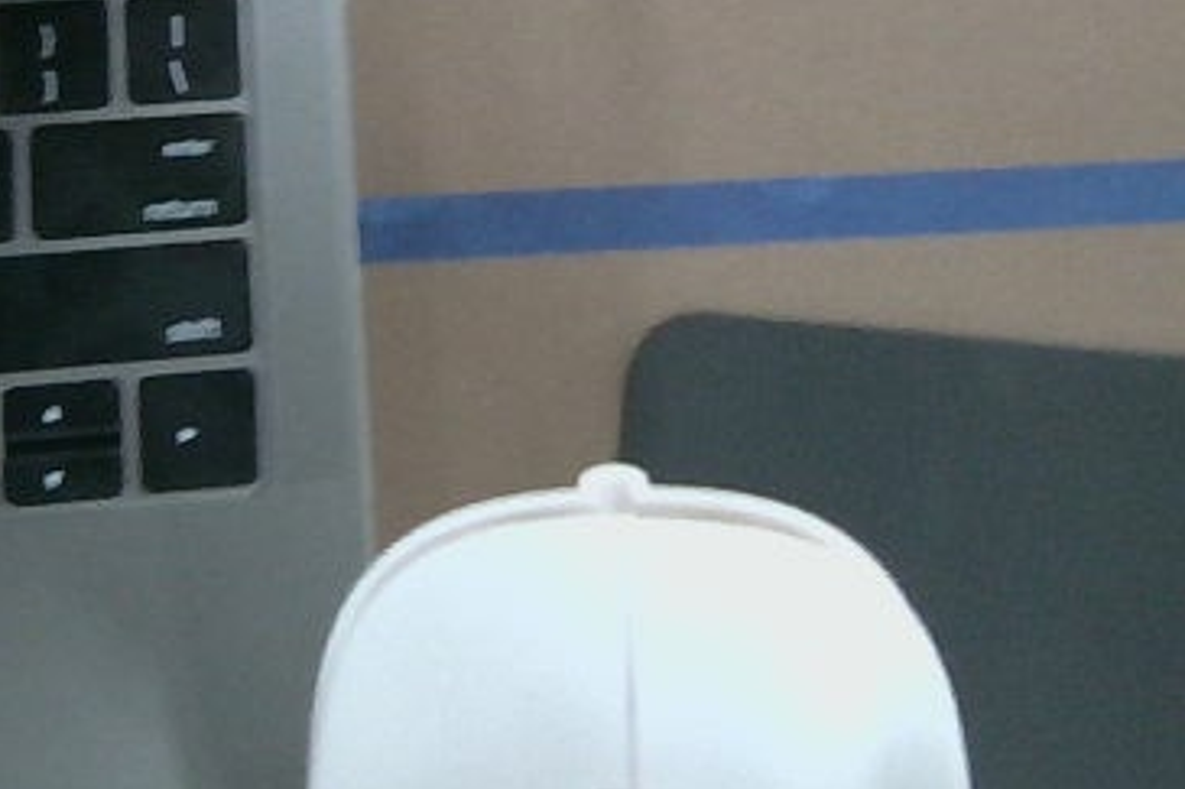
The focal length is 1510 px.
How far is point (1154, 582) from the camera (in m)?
0.227
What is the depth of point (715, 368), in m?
0.228
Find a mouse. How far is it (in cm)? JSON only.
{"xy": [631, 715], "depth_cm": 12.9}
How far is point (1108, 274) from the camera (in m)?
0.233
